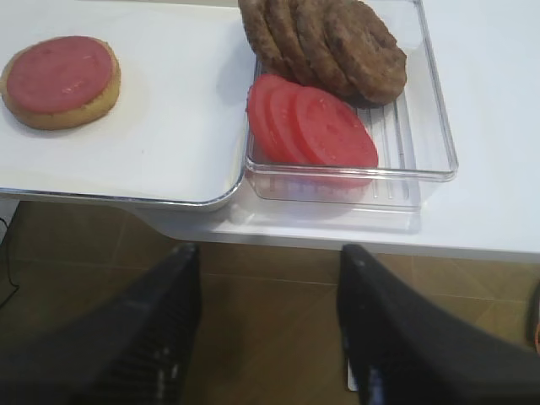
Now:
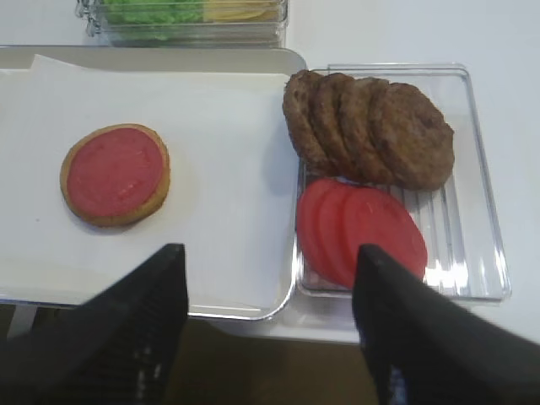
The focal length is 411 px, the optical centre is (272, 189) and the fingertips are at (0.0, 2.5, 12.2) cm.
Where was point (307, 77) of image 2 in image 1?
out of view
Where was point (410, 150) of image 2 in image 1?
[363, 54]
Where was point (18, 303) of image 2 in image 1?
out of view
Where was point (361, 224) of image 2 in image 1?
[313, 114]
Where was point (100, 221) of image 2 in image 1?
[40, 120]
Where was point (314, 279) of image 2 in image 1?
[263, 159]
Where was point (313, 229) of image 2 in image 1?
[264, 111]
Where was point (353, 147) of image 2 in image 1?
[308, 43]
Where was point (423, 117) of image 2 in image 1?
[377, 36]
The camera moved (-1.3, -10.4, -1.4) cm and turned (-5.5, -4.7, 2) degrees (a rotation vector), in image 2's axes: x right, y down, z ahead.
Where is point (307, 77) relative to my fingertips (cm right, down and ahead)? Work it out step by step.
Match in image 1: out of view, so can't triangulate
Estimated depth ≈ 31.7 cm
Right of the camera = (x - centre x) × depth / focal length = (307 - 272) × 31.7 / 411 = 2.7 cm
Down from the camera = (y - centre y) × depth / focal length = (77 - 189) × 31.7 / 411 = -8.6 cm
From the fingertips = (right, down, depth) - fingertips = (2.7, -8.6, 31.7) - (0.0, 2.5, 12.2) = (2.7, -11.1, 19.5) cm
Between the fingers? no
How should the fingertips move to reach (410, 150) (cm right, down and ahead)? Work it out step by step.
Match in image 1: (363, 54)
Lens distortion: small
Without the rotation = (363, 54) rotated by (5.5, 4.7, -2) degrees = (398, 1)
Parallax in y = 1 - 150 = -149 px
Pixels from centre = 1 - 189 = -188 px
Depth = (focal length × move down - pixels from centre × move ahead) / parallax = (411 × (-10.4) - (-188) × (-1.4)) / (-149) = (-4274.4 - 263.2) / (-149) = -4537.6 / (-149) = 30.5 cm
Right of the camera = (x - centre x) × depth / focal length = (410 - 272) × 30.5 / 411 = 10.2 cm
Down from the camera = (y - centre y) × depth / focal length = (150 - 189) × 30.5 / 411 = -2.9 cm
From the fingertips = (right, down, depth) - fingertips = (10.2, -2.9, 30.5) - (0.0, 2.5, 12.2) = (10.2, -5.4, 18.3) cm
Between the fingers? no
